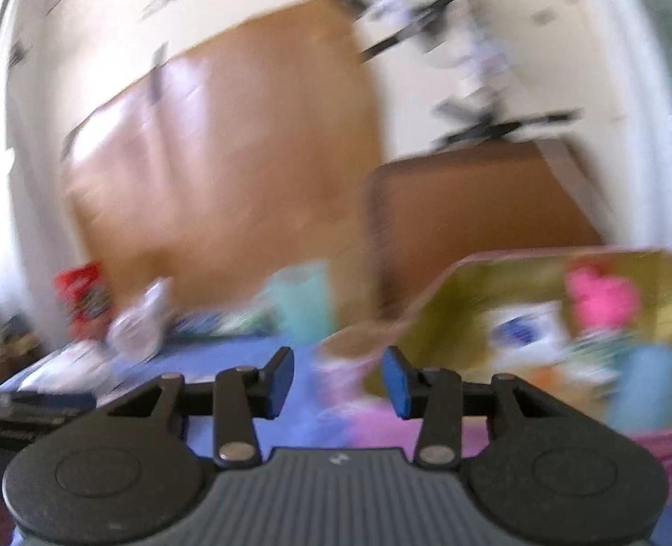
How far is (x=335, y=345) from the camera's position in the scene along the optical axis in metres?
0.305

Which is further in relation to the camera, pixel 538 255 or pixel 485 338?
pixel 538 255

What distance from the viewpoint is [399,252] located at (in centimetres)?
48.6

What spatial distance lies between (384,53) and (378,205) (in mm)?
247

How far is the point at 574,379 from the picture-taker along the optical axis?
0.643 ft

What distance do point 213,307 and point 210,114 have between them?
0.374 m

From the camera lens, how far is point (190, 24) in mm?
485

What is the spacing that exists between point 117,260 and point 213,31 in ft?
1.846

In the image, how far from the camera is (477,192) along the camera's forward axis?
1.428 feet

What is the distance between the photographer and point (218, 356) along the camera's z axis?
470 mm

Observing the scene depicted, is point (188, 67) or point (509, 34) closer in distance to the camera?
point (509, 34)

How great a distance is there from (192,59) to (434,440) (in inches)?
26.92

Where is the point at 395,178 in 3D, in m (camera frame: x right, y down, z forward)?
(0.087, -0.136, 0.467)

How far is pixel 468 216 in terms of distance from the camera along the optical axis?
17.52 inches

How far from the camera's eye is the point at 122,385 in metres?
0.407

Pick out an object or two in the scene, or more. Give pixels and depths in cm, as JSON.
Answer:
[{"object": "pink box", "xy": [528, 346], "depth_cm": 27.6}]

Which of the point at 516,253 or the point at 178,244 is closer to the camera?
the point at 516,253

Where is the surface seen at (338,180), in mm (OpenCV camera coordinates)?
(3, -144, 511)
